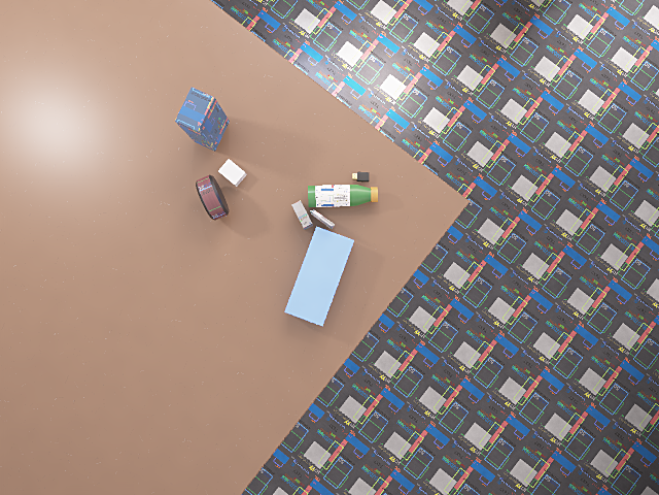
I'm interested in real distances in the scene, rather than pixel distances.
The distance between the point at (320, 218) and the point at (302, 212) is 0.05 m.
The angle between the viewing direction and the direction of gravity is 4 deg.
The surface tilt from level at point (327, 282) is 0 deg.
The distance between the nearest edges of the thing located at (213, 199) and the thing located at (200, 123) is 0.06 m.
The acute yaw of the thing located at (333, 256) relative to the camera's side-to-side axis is 70 deg.
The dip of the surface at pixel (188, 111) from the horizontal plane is 0 deg.
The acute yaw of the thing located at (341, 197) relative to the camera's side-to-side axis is 2 deg.
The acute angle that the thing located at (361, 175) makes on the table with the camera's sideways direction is 3 deg.
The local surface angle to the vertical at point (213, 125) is 0 deg.
